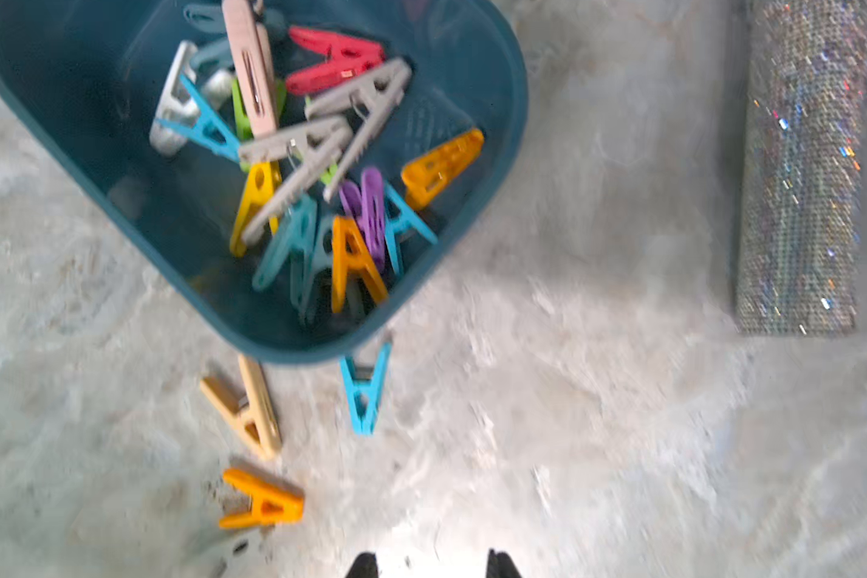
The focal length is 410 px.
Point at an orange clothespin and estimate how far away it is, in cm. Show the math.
Position in the image: (440, 166)
Endpoints: (406, 195), (476, 128)
Span in the image = sqrt((476 - 406)^2 + (195 - 128)^2) = 97 px
Physical span: about 4.8 cm
Depth = focal length * physical span / span in the image = 410 * 4.8 / 97 = 20.3 cm
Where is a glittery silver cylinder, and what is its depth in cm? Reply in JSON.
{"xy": [808, 34], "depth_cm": 16.9}
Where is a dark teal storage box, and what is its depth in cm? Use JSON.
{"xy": [79, 44], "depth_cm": 23.0}
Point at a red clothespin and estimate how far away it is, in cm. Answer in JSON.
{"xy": [355, 54], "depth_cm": 22.5}
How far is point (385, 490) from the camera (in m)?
0.226
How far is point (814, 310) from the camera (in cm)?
16.9
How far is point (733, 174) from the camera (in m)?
0.205
